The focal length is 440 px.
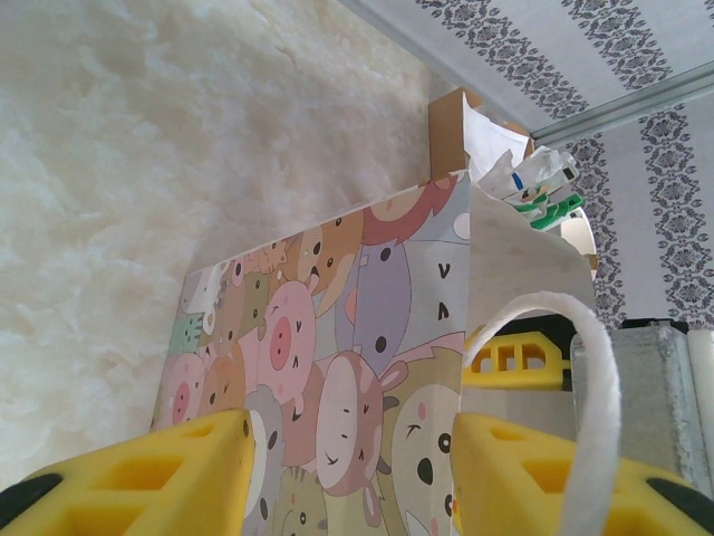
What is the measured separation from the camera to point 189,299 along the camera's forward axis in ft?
1.11

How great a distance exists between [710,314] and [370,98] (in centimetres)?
63.1

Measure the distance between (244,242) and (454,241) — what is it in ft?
0.94

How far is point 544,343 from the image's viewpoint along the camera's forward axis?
0.17 metres

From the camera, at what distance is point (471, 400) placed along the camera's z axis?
0.731 ft

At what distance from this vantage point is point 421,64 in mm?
645

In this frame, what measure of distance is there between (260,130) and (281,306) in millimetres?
265

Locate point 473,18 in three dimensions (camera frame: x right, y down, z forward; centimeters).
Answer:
(17.9, -36.4, 62.6)

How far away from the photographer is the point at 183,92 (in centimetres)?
38.1

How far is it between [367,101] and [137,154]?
0.30m

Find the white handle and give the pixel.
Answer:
(594, 385)

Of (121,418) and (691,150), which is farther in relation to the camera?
(691,150)

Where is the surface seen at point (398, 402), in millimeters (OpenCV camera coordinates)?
(16, 43, 144)

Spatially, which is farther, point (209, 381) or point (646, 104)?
point (646, 104)

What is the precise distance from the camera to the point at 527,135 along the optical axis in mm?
729

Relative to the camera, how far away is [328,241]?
0.671 feet

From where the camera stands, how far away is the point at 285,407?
198mm

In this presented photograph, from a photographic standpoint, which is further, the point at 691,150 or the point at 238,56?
the point at 691,150
